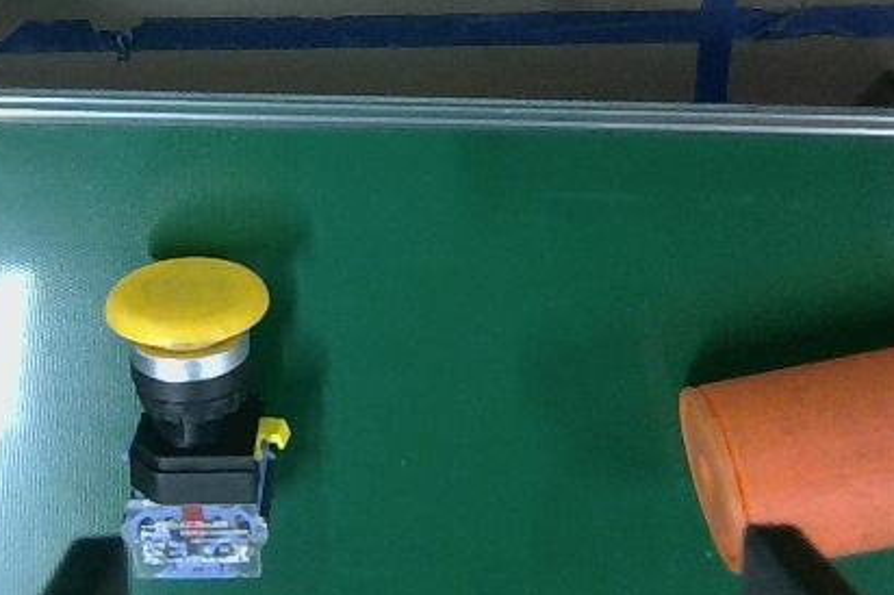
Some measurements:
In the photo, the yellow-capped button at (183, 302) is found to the left of the gripper.
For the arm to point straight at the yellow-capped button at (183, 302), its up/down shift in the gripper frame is 22 millimetres up.
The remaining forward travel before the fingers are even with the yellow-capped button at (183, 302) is 80 millimetres.
